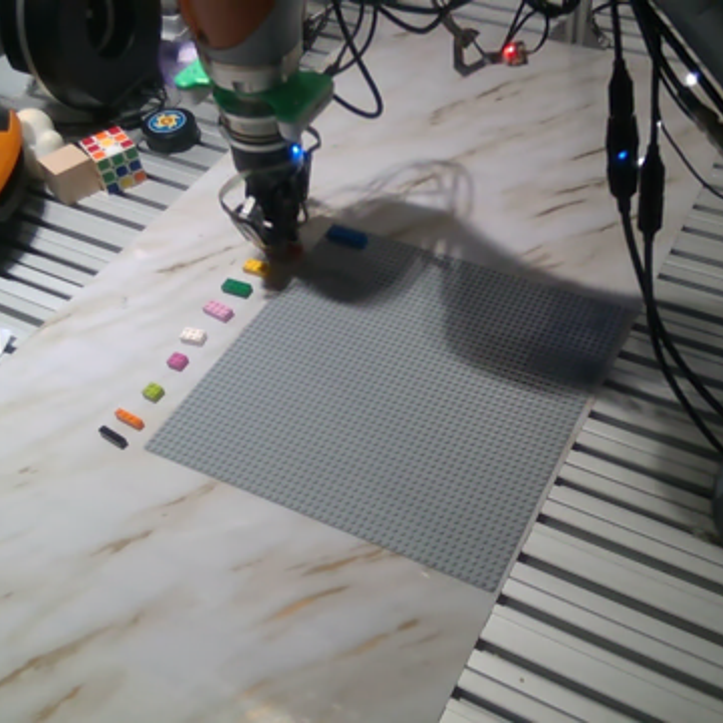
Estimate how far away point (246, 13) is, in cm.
80.7
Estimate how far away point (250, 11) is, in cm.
80.7
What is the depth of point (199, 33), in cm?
83.9
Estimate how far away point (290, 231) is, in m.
1.118
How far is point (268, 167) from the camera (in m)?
0.973
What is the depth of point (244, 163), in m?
0.977
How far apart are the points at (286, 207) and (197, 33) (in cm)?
27.7
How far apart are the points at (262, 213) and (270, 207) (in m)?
0.019
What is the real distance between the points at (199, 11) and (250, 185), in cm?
22.1
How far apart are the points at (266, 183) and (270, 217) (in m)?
0.052
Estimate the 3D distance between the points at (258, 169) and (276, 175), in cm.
2.0
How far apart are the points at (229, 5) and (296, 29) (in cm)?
8.4
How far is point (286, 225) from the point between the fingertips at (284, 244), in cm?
2.2
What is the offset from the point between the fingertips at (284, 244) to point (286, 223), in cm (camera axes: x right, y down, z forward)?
0.3, -2.4, -0.2
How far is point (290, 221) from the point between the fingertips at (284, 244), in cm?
2.8
